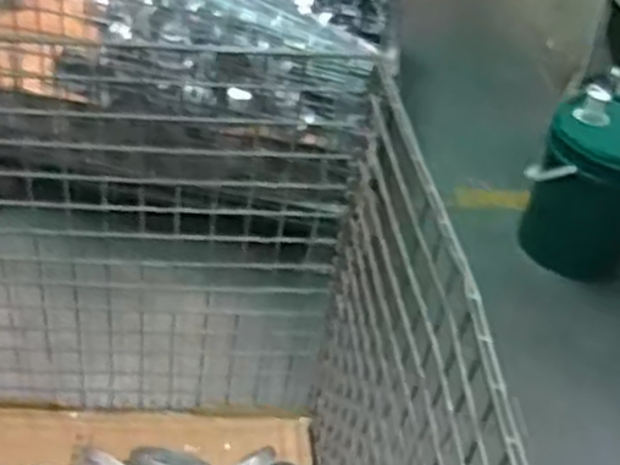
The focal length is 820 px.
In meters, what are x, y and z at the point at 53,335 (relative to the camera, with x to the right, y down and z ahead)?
(-0.413, 0.165, 1.290)

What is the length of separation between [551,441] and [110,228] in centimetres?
137.8

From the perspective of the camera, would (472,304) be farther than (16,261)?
No

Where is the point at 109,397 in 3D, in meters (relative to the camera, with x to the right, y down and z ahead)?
(-0.347, 0.285, 1.385)

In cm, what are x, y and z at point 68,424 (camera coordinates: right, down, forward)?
(-41.5, 33.0, 137.6)

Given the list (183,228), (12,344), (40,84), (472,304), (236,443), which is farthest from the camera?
(40,84)

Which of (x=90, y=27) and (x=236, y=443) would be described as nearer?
(x=236, y=443)

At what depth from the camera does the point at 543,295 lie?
213.2 centimetres

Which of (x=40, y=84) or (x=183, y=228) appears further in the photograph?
(x=40, y=84)

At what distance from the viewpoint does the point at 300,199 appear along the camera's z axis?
117.2 cm

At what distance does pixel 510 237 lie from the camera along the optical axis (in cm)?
214.1

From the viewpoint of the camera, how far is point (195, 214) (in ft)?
3.79

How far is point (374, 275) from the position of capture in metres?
1.02

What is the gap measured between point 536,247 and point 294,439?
0.99m

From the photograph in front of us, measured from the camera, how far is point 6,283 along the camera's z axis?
1.21 meters

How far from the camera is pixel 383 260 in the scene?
97.9 centimetres

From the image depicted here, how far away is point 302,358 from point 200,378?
0.18m

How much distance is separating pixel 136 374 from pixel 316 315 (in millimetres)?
323

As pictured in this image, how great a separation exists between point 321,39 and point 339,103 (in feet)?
0.45

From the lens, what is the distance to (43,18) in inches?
68.76

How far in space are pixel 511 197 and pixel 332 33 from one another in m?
0.85

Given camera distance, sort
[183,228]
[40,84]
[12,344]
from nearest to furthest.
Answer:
[183,228] < [12,344] < [40,84]

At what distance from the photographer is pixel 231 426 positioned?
1.45 metres
